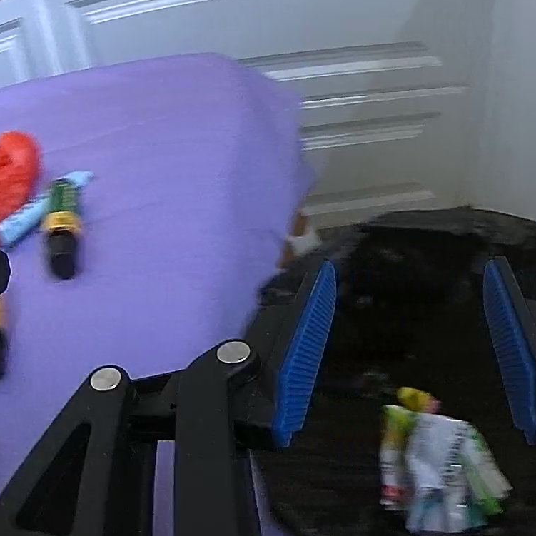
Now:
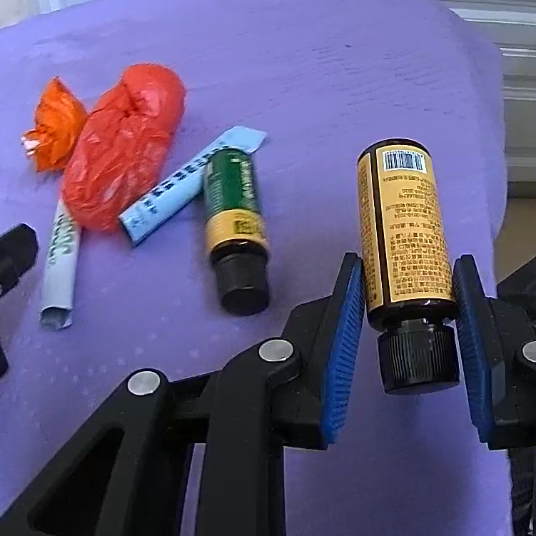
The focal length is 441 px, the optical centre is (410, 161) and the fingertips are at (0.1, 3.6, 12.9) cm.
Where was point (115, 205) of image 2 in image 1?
out of view
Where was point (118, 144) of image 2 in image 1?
out of view
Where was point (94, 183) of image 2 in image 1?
out of view
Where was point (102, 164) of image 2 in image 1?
out of view
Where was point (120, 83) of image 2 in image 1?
out of view
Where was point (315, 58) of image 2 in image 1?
[135, 120]
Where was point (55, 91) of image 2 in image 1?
out of view
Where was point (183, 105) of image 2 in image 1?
[40, 160]
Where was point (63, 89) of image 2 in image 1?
out of view
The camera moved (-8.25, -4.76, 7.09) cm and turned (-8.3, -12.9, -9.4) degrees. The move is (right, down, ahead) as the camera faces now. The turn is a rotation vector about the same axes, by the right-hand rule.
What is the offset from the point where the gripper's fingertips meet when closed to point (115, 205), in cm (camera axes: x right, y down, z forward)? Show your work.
Same point in image 1: out of view, so can't triangulate
Estimated depth: about 15.8 cm
Right of the camera: about -12.6 cm
Down from the camera: about 1.9 cm
From the fingertips = (right, down, depth) - fingertips = (-12.6, 1.9, 15.8) - (0.1, 3.6, 12.9) = (-12.7, -1.7, 2.9) cm
Between the fingers? no
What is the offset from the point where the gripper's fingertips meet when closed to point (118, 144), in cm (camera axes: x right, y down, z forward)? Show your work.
Same point in image 1: out of view, so can't triangulate
Estimated depth: about 16.7 cm
Right of the camera: about -13.1 cm
Down from the camera: about -0.7 cm
From the fingertips = (right, down, depth) - fingertips = (-13.1, -0.7, 16.7) - (0.1, 3.6, 12.9) = (-13.2, -4.3, 3.8) cm
Between the fingers? no
